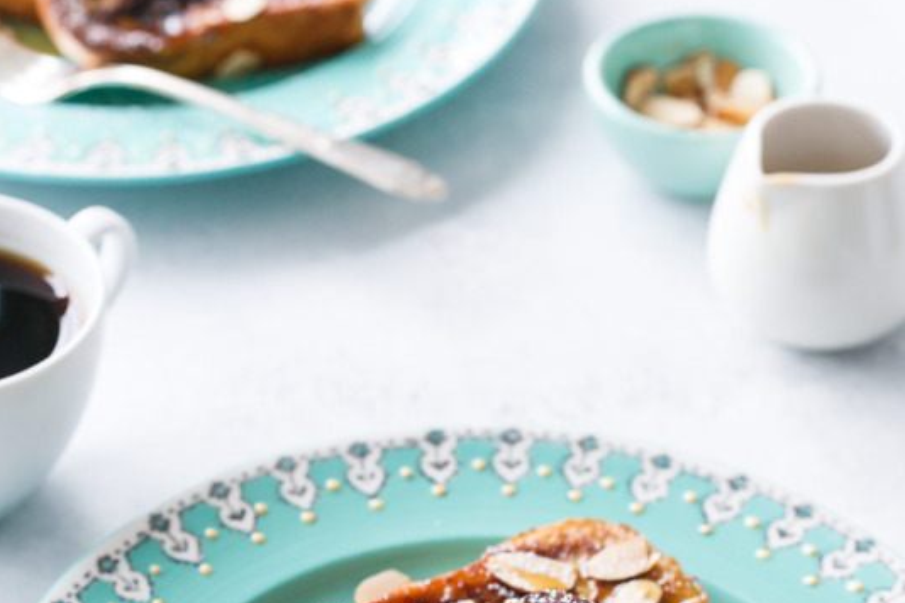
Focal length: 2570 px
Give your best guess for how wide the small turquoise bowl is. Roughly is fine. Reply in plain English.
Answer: About 74 mm.
